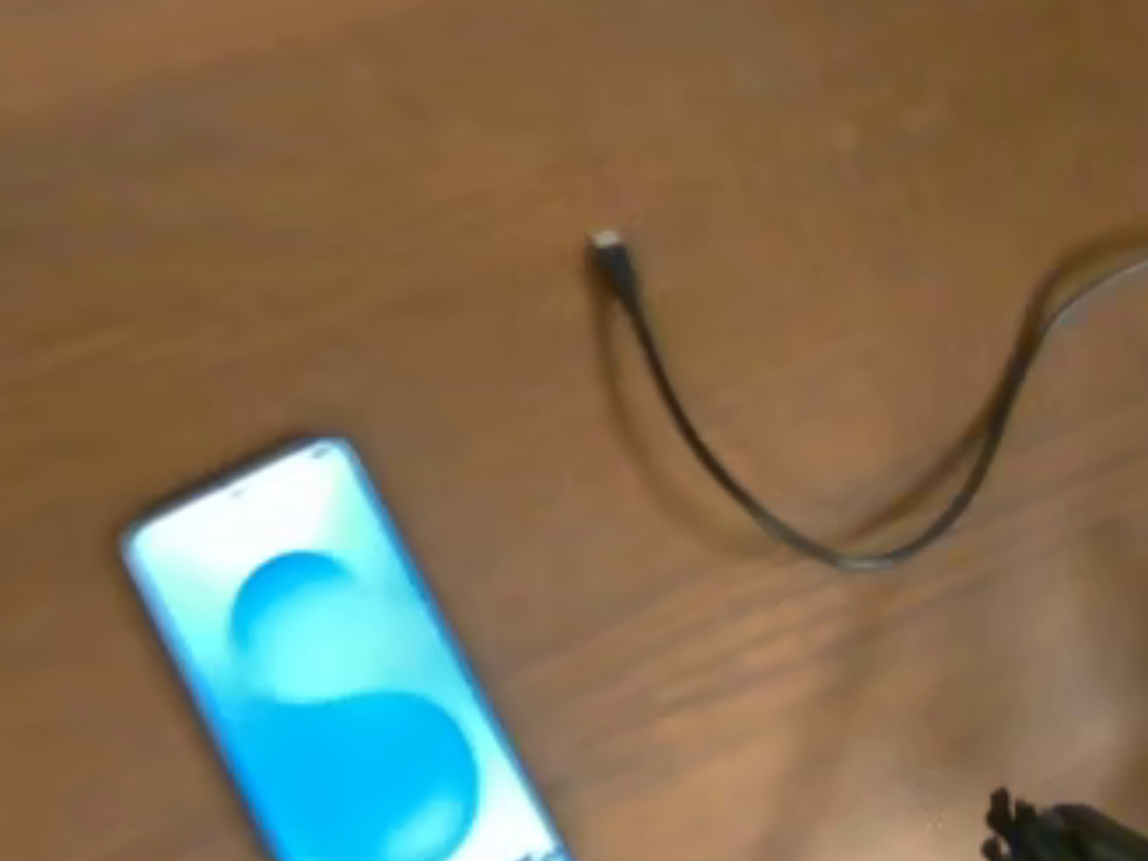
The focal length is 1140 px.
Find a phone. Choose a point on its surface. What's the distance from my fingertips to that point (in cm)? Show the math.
Where the fingertips would meet: pixel (491, 856), depth ≈ 9.5 cm
Phone: pixel (404, 824), depth ≈ 33.2 cm
Forward = object depth - fingertip depth = 33.2 - 9.5 = 23.7 cm
Right of the fingertips ≈ -2.8 cm
Down from the fingertips ≈ 7.5 cm
Total distance = sqrt(forward^2 + right^2 + down^2) = sqrt(23.7^2 + (-2.8)^2 + 7.5^2) = 25.0 cm
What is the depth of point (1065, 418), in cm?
42.0
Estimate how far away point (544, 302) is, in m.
0.394
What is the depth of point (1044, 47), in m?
0.463
